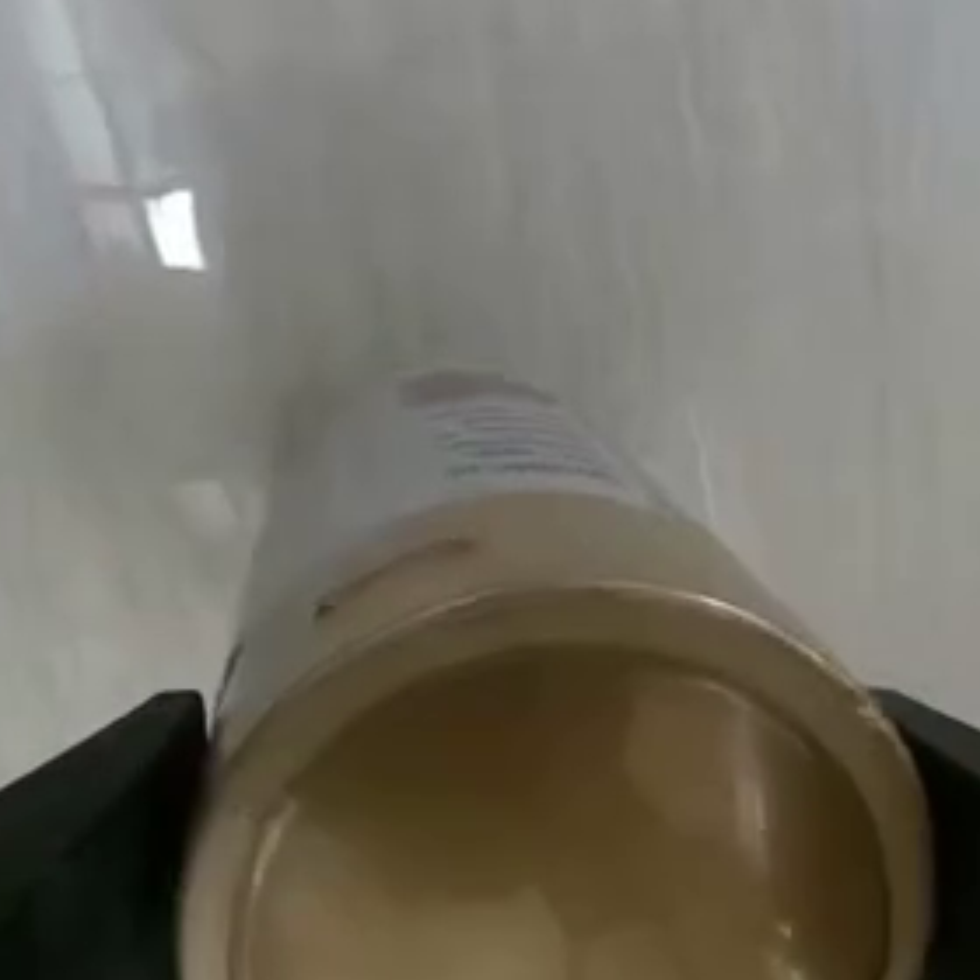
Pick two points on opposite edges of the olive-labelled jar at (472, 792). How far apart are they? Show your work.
Real span: about 5.6 cm
Edge pixels: (214, 744), (929, 878)
Apparent span = sqrt((929 - 214)^2 + (878 - 744)^2) = 727 px
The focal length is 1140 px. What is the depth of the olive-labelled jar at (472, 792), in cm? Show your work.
Depth = focal length * real span / apparent span = 1140 * 5.6 / 727 = 8.8 cm
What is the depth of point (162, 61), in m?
0.169
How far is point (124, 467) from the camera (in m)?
0.187
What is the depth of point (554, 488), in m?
0.102
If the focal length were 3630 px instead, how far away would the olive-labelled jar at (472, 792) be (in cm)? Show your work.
Depth = focal length * real span / apparent span = 3630 * 5.6 / 727 = 28.0 cm
